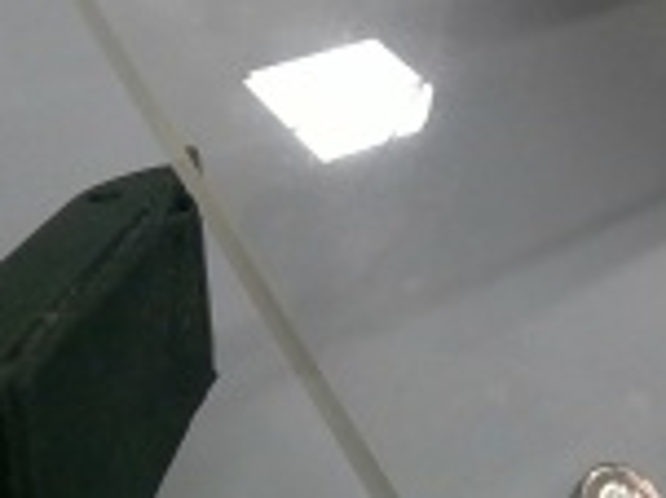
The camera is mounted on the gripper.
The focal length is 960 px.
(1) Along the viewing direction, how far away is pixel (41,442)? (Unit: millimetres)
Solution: 67 millimetres
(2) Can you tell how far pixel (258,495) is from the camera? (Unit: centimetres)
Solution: 13.6 centimetres
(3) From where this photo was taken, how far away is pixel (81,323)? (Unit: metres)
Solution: 0.071 metres
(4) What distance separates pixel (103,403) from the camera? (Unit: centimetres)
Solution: 7.6 centimetres
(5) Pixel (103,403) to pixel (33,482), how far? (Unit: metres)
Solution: 0.010 metres
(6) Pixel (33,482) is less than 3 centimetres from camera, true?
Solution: no
